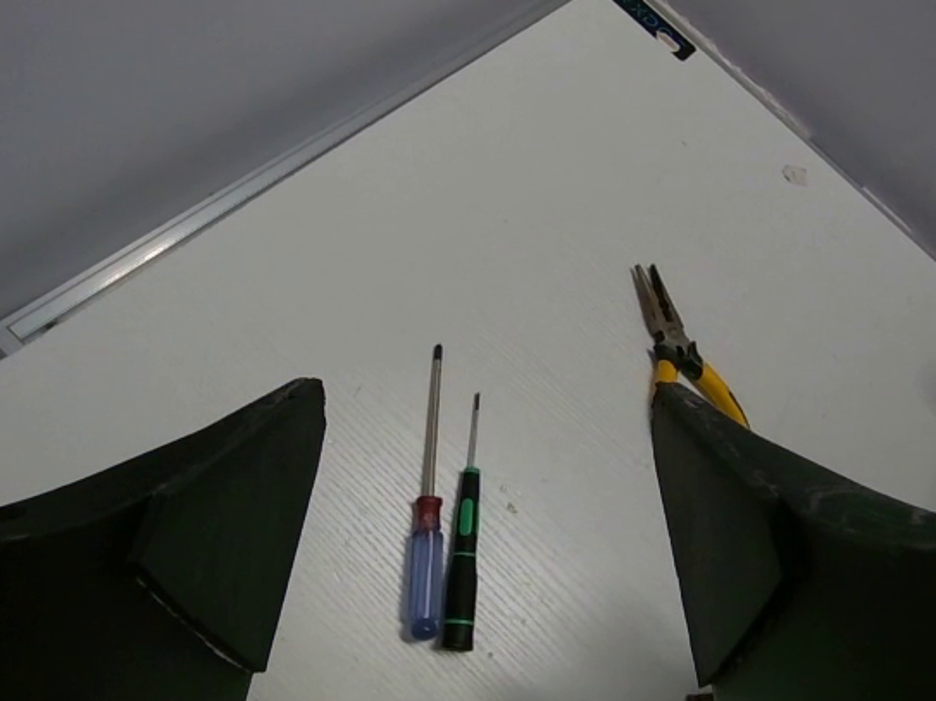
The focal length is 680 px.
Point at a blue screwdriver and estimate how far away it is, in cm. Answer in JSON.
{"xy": [424, 589], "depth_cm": 35.6}
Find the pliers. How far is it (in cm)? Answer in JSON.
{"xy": [678, 355], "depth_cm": 48.3}
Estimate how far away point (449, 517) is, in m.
0.387
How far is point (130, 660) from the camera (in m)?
0.076
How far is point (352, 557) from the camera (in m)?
0.362
